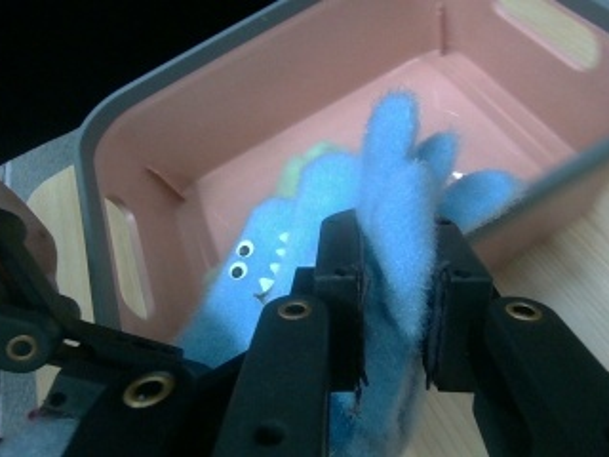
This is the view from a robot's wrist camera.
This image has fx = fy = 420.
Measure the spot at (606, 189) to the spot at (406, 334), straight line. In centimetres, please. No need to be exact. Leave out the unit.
22
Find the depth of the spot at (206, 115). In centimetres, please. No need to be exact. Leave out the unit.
29
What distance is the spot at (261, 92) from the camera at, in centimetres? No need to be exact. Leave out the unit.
29
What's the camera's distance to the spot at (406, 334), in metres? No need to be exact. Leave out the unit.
0.08
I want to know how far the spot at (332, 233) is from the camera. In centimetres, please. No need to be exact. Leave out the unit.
9
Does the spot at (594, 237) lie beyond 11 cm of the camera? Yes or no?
Yes.
